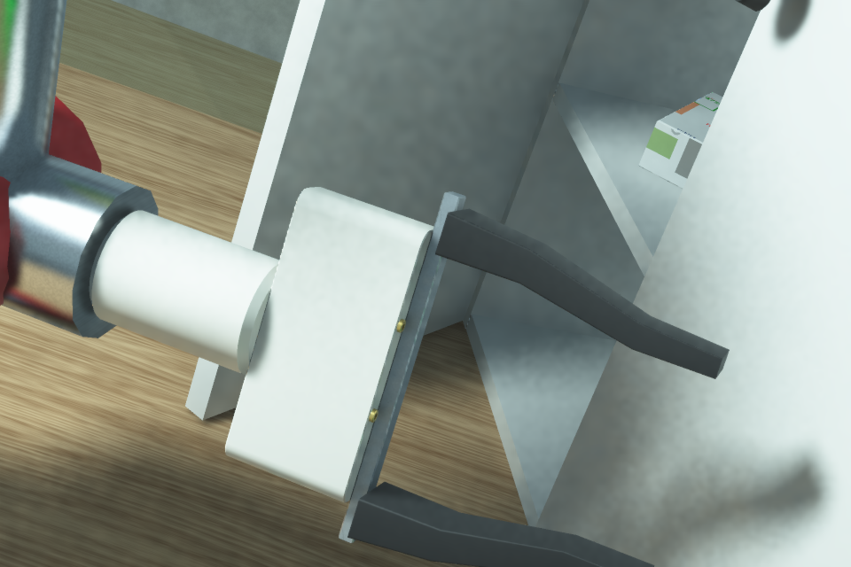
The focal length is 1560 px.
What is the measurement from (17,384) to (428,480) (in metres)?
0.23

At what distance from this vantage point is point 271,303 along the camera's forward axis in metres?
0.56

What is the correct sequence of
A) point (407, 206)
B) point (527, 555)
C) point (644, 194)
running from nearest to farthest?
point (527, 555) → point (644, 194) → point (407, 206)

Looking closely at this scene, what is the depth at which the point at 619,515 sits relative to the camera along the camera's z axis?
0.70 meters

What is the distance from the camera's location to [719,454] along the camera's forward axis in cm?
62.3

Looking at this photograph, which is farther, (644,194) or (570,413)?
(570,413)

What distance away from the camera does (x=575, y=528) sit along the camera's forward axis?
0.74 metres

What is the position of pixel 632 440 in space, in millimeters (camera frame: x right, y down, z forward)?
(93, 71, 702)

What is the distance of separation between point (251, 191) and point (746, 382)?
27.8cm

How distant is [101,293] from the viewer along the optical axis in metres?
0.56

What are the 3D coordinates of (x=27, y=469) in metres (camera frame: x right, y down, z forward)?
(-0.194, 0.090, 0.756)

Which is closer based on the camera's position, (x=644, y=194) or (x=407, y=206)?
(x=644, y=194)

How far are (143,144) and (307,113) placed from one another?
36.4cm

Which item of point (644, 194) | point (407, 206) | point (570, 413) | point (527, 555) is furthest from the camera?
point (570, 413)

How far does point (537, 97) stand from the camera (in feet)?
3.02

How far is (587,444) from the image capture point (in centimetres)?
74.9

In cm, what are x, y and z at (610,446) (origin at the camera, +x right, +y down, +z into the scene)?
(8.6, 7.6, 72.4)

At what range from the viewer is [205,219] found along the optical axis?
1.02 meters

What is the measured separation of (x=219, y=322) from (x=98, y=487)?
0.795 ft

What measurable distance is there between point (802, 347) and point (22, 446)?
0.39 metres

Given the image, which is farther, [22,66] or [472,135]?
[472,135]

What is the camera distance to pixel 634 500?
689 mm

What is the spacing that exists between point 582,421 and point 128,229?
0.28 meters
